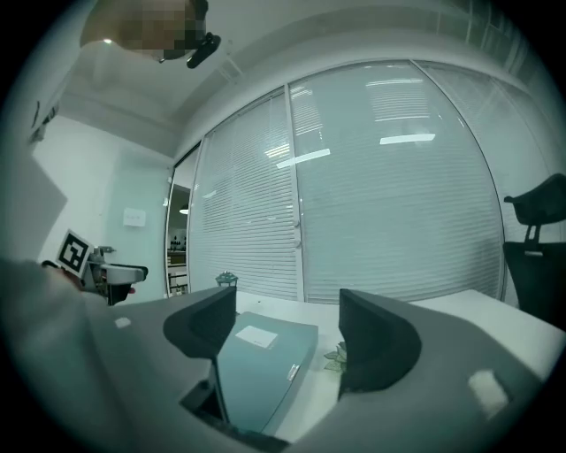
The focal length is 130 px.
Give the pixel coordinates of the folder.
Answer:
[266,359]

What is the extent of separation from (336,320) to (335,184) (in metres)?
0.54

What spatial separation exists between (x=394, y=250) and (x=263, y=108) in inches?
49.98

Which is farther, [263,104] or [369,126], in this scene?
[263,104]

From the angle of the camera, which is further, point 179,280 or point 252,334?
point 179,280

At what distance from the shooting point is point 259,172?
0.79 meters

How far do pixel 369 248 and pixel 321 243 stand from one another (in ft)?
0.66

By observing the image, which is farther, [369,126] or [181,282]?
[181,282]

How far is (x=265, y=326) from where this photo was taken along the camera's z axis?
0.30 metres

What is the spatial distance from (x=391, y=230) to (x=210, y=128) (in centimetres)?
174.7

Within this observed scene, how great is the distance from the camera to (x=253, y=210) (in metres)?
0.77

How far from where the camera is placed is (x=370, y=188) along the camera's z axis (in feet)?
1.63

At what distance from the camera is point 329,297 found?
20.68 inches

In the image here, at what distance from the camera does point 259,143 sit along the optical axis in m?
0.82

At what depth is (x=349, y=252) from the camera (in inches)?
20.23

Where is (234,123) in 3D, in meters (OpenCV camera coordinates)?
(-0.457, -0.923, 1.014)

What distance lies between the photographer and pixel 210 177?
103.5cm

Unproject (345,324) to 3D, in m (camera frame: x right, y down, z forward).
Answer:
(0.040, 0.066, 0.071)
